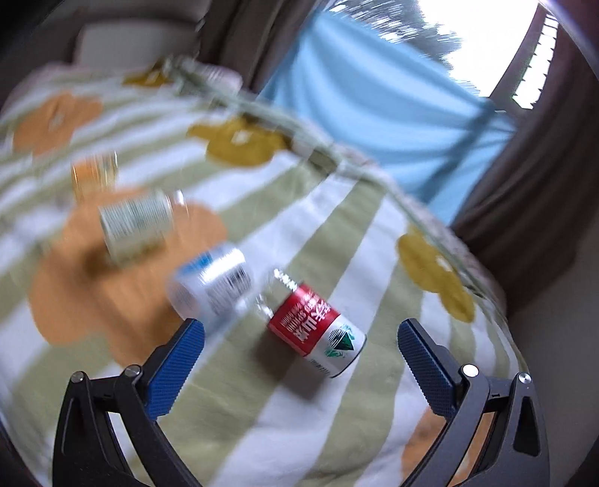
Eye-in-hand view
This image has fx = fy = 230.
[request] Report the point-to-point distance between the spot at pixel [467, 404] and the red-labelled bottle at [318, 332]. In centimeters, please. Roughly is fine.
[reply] 15
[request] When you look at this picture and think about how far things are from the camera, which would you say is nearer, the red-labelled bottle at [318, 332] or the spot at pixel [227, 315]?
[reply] red-labelled bottle at [318, 332]
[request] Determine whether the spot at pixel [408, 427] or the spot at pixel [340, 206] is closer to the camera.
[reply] spot at pixel [408, 427]
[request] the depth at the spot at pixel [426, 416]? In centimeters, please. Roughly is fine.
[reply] 21
